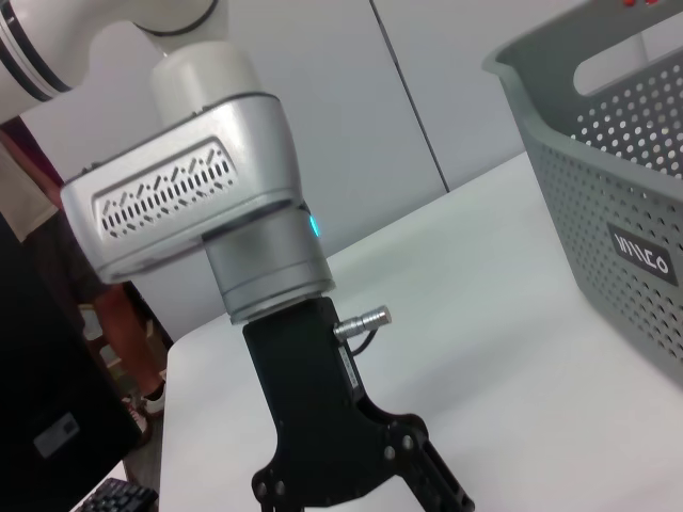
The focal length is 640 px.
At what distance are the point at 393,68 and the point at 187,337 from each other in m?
0.389

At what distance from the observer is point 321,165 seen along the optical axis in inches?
30.06

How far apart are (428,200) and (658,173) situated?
1.725 ft

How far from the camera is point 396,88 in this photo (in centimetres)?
74.3

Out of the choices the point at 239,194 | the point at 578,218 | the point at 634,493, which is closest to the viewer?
the point at 239,194

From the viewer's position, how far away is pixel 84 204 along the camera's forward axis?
287mm

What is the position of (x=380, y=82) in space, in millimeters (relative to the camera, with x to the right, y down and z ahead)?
(37, -202, 737)

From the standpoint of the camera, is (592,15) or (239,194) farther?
(592,15)

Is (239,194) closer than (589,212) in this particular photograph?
Yes

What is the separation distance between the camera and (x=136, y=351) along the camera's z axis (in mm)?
2233

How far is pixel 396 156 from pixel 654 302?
466 mm

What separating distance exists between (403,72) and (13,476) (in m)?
0.624

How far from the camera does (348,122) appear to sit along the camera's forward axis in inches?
29.48

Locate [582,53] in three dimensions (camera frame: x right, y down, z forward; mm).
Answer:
(169, -149, 471)

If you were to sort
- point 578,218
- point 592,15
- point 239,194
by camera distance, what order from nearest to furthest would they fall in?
1. point 239,194
2. point 578,218
3. point 592,15

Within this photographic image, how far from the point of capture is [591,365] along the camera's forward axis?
0.432 metres

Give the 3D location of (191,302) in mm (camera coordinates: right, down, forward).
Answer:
(-193, 52, 798)

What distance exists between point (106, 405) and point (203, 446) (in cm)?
29.7

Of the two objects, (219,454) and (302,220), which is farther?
(219,454)

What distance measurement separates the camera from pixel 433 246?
678mm

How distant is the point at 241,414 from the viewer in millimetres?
566

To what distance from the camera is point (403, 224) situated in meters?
0.766

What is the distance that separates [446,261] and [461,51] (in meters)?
0.262
